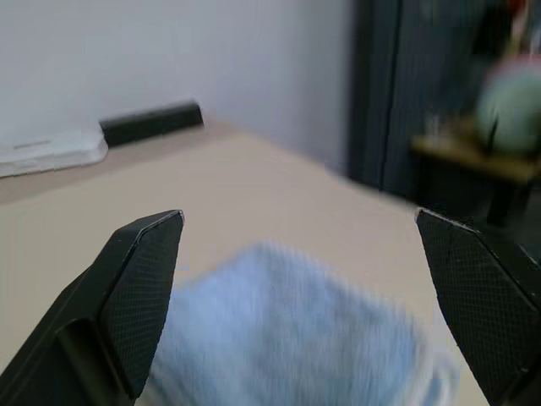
what depth is the towel seen at (295, 338) at About 20.2 centimeters.
What depth does the camera see pixel (455, 224) at? About 8.3 centimeters.
pixel (489, 259) or pixel (238, 344) nearer to camera Pixel (489, 259).
distance camera pixel (294, 48) About 81.6 centimeters.
